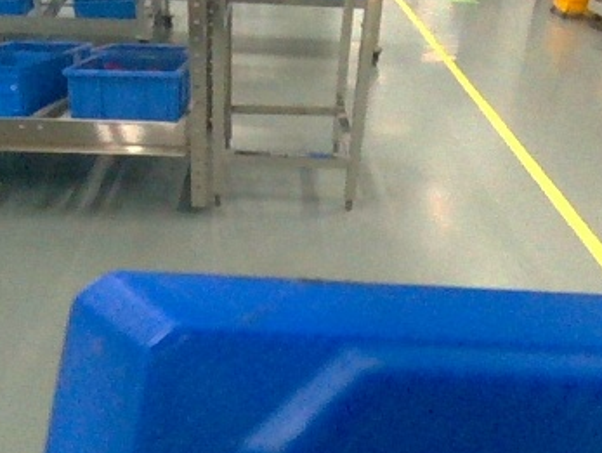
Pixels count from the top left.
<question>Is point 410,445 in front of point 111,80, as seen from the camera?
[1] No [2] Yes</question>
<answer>2</answer>
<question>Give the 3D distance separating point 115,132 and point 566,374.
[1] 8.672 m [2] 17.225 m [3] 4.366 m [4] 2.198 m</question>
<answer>4</answer>
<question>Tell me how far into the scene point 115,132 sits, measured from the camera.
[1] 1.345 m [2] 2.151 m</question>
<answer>2</answer>
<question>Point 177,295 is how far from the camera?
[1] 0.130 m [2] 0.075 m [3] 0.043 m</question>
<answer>2</answer>
